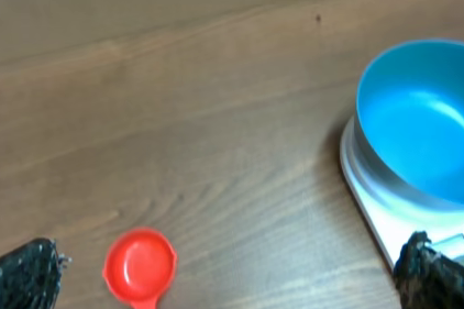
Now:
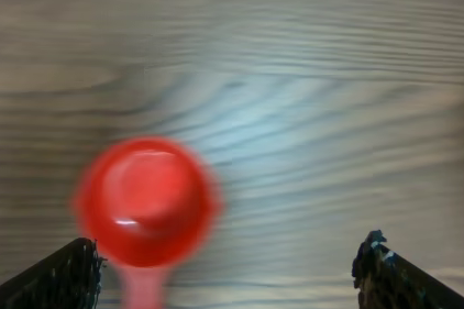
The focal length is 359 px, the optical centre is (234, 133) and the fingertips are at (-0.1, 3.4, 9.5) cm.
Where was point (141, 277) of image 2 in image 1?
[142, 307]
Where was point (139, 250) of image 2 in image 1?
[139, 293]
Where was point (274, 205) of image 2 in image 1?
[221, 255]
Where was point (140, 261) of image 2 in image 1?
[139, 299]
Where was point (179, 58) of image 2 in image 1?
[150, 193]
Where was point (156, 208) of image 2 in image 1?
[146, 269]
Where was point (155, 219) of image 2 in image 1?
[146, 275]
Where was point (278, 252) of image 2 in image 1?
[231, 283]
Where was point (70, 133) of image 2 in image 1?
[102, 248]
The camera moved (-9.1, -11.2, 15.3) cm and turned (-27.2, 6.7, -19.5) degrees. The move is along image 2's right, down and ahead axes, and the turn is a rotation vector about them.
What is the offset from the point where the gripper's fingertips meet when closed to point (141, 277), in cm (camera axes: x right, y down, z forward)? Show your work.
Same point in image 1: (142, 307)
Lens distortion: small
With the camera's turn undone = (142, 307) rotated by (27.2, -6.7, 19.5) degrees = (82, 86)
Shift in y = 86 - 277 = -191 px
Pixels from centre = 86 - 133 = -47 px
Depth = (focal length × move down - pixels from centre × move ahead) / shift = (359 × (-11.2) - (-47) × 15.3) / (-191) = (-4020.8 - (-719.1)) / (-191) = -3301.7 / (-191) = 17.3 cm
Right of the camera = (x - centre x) × depth / focal length = (141 - 234) × 17.3 / 359 = -4.5 cm
Down from the camera = (y - centre y) × depth / focal length = (277 - 133) × 17.3 / 359 = 6.9 cm
From the fingertips = (right, down, depth) - fingertips = (-4.5, 6.9, 17.3) - (-0.1, 3.4, 9.5) = (-4.4, 3.5, 7.8) cm
Between the fingers? no
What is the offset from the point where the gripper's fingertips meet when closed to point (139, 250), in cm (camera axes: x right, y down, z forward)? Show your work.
Same point in image 1: (139, 293)
Lens distortion: small
With the camera's turn undone = (139, 293) rotated by (27.2, -6.7, 19.5) degrees = (82, 73)
Shift in y = 73 - 250 = -177 px
Pixels from centre = 73 - 133 = -60 px
Depth = (focal length × move down - pixels from centre × move ahead) / shift = (359 × (-11.2) - (-60) × 15.3) / (-177) = (-4020.8 - (-918)) / (-177) = -3102.8 / (-177) = 17.5 cm
Right of the camera = (x - centre x) × depth / focal length = (139 - 234) × 17.5 / 359 = -4.6 cm
Down from the camera = (y - centre y) × depth / focal length = (250 - 133) × 17.5 / 359 = 5.7 cm
From the fingertips = (right, down, depth) - fingertips = (-4.6, 5.7, 17.5) - (-0.1, 3.4, 9.5) = (-4.5, 2.3, 8.0) cm
Between the fingers? no
